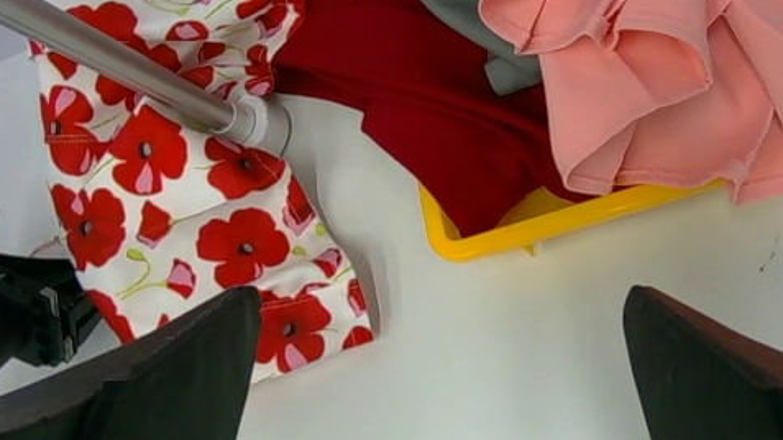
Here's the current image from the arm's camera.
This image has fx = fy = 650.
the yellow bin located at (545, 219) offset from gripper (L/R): 6 cm to the right
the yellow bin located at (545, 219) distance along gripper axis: 15 cm
